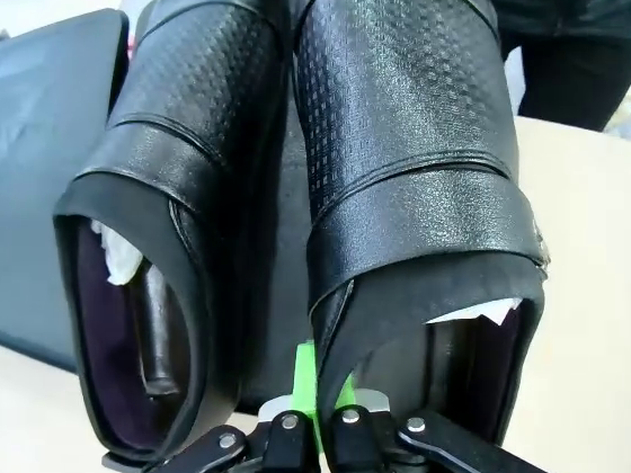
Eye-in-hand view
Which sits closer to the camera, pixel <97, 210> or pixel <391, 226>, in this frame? pixel <391, 226>
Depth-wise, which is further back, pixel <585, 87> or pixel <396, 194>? pixel <585, 87>
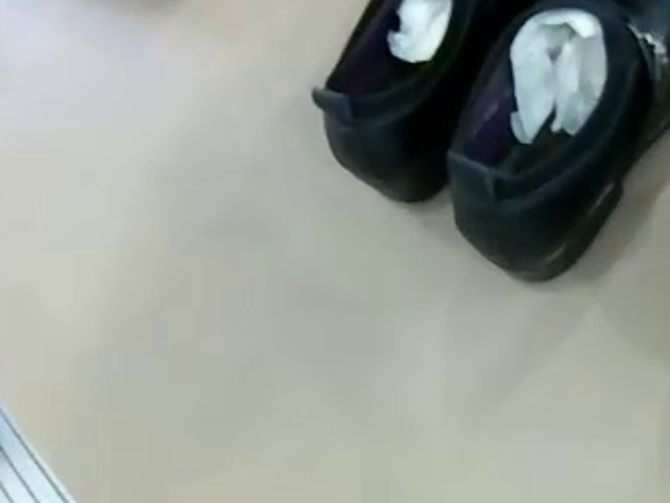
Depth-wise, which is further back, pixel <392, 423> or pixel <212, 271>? pixel <212, 271>
